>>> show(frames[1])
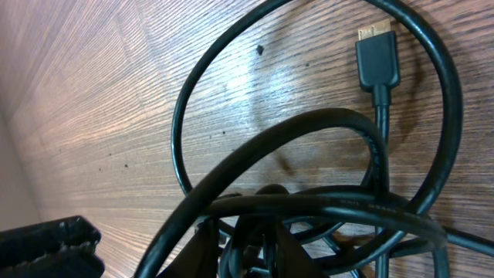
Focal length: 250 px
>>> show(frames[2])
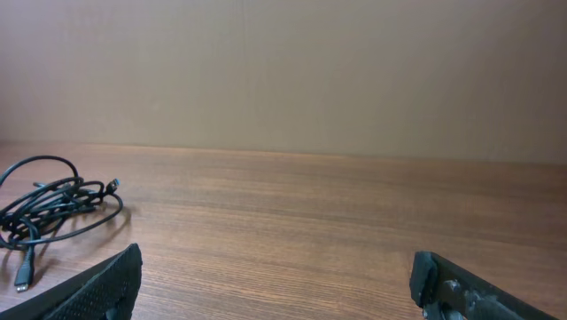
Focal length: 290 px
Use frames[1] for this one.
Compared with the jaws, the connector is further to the right in the image.
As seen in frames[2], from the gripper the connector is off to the left.
